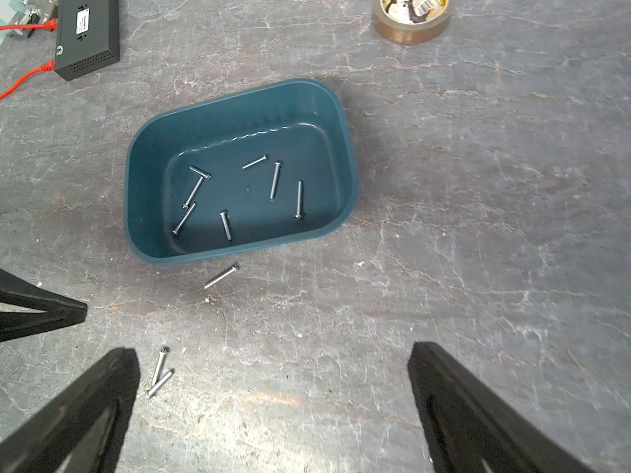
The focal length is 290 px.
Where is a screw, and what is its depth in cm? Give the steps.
Pixel: (278, 164)
Endpoints: (272, 200), (278, 161)
Apparent size = sqrt((278 - 272)^2 + (200 - 161)^2) = 39 px
True size ≈ 4.5 cm
Depth = focal length * true size / apparent size = 290 * 4.5 / 39 = 33.5 cm
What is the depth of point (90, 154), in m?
0.432
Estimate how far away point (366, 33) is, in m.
0.393
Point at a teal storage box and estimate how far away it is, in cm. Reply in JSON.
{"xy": [284, 120], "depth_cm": 36.5}
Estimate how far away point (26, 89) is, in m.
0.503
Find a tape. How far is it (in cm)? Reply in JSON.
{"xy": [415, 0], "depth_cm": 37.2}
